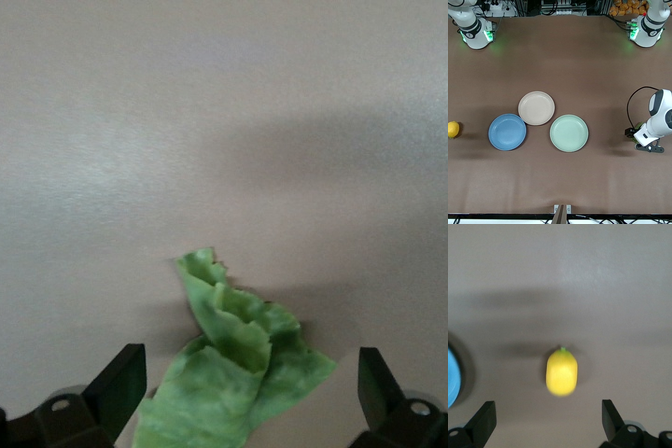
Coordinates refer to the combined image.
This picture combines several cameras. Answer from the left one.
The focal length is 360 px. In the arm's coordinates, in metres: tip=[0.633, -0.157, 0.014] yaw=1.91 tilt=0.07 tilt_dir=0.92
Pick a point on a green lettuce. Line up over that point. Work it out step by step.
Green lettuce: pixel (235, 373)
Where the gripper would land: (252, 364)
Gap right in the picture ~ -0.007 m
Gap up in the picture ~ -0.003 m
Picture right, in the arm's axes = (cos(yaw), sin(yaw)) = (cos(1.91), sin(1.91)) = (-0.333, 0.943)
Picture up, in the arm's axes = (-sin(yaw), cos(yaw)) = (-0.943, -0.333)
Move = gap right * picture right + gap up * picture up = -0.007 * (-0.333, 0.943) + (-0.003) * (-0.943, -0.333) = (0.005, -0.006) m
New position = tip + move = (0.633, -0.157) + (0.005, -0.006) = (0.638, -0.163) m
Distance to move = sqrt(0.005**2 + (-0.006)**2) = 0.008 m
Already lined up (within 0.02 m)? 0.008 < 0.02, so yes
